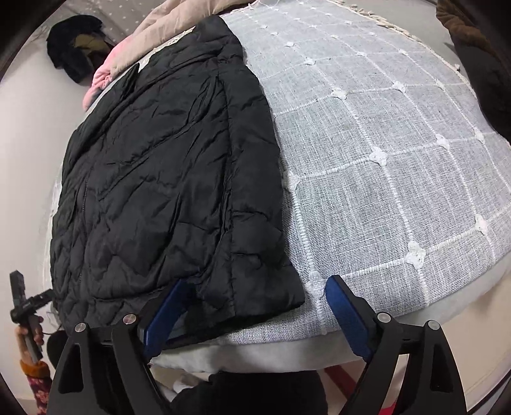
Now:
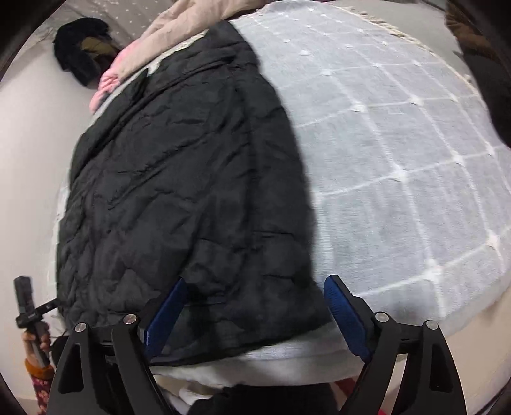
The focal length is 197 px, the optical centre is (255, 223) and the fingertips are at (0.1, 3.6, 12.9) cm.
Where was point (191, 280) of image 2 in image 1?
[170, 262]
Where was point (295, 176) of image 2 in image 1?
[270, 159]
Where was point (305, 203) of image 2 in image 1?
[283, 186]
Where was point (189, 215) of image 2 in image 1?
[168, 200]
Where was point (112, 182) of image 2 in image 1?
[101, 174]
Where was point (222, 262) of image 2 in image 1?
[198, 243]
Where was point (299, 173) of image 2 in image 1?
[277, 158]
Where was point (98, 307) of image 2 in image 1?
[88, 296]
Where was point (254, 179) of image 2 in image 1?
[228, 162]
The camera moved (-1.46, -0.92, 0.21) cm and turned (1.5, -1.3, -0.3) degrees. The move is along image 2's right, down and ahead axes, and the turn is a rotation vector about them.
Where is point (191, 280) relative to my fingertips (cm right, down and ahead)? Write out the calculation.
Match in image 1: (170, 262)
Lens distortion: too large to triangulate
Estimated depth ≈ 13.5 cm
Right of the camera ≈ -4.7 cm
Down from the camera ≈ 4.2 cm
Offset = (right, down, depth) − fingertips = (-4.7, 4.2, 13.5) − (0.1, 3.6, 12.9) = (-4.8, 0.6, 0.6) cm
Between the fingers? maybe
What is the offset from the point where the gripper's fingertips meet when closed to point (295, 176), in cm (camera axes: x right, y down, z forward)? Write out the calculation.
Match in image 1: (270, 159)
Lens distortion: small
With the camera's turn undone = (270, 159) rotated by (-1.5, 1.3, 0.3) degrees = (275, 165)
Parallax in x = 275 − 295 = -20 px
Pixels from centre = 275 − 255 = 20 px
Depth = (focal length × move right − pixels from centre × move ahead) / parallax = (197 × (-1.46) − 20 × 0.21) / (-20) = (-287.62 − 4.2) / (-20) = -291.82 / (-20) = 14.6 cm
Right of the camera = (x − centre x) × depth / focal length = (295 − 255) × 14.6 / 197 = 3.0 cm
Down from the camera = (y − centre y) × depth / focal length = (176 − 223) × 14.6 / 197 = -3.5 cm
Offset = (right, down, depth) − fingertips = (3.0, -3.5, 14.6) − (0.1, 3.6, 12.9) = (2.9, -7.1, 1.7) cm
Between the fingers? no
